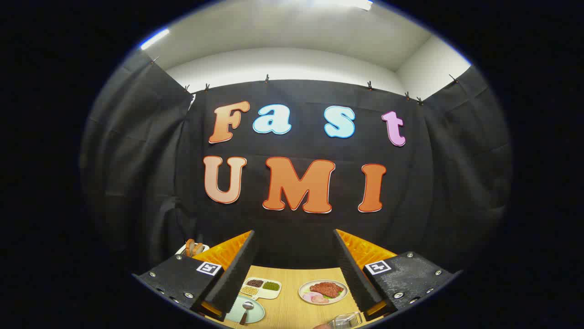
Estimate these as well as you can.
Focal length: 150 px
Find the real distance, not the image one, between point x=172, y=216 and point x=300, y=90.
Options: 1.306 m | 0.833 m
1.306 m
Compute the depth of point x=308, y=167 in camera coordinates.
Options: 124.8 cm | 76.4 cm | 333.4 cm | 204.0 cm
76.4 cm
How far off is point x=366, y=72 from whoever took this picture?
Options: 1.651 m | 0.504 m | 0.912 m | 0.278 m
0.912 m
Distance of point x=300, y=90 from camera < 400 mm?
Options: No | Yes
No
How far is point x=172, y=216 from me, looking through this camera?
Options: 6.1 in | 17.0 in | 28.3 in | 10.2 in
28.3 in
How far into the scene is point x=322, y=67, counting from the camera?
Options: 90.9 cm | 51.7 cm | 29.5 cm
90.9 cm
